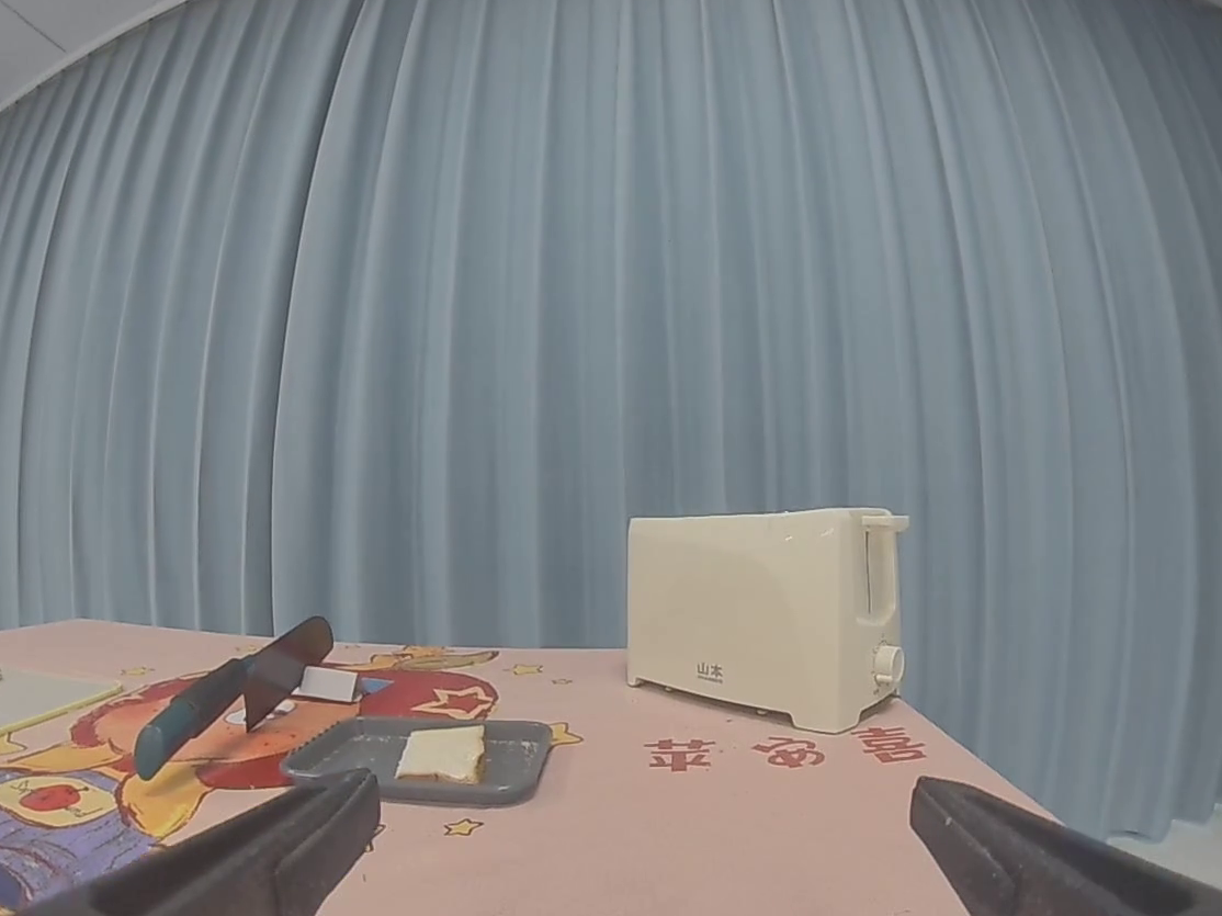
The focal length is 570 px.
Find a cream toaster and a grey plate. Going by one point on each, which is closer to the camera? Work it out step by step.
Cream toaster: at (755, 611), depth: about 42.6 cm
Grey plate: at (368, 741), depth: about 36.9 cm
Compare the depths: 36.9 < 42.6
Answer: grey plate
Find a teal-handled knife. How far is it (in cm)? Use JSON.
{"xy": [266, 676], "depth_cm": 38.4}
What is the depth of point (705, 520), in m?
0.470
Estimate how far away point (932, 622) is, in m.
1.161
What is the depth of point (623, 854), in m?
0.242
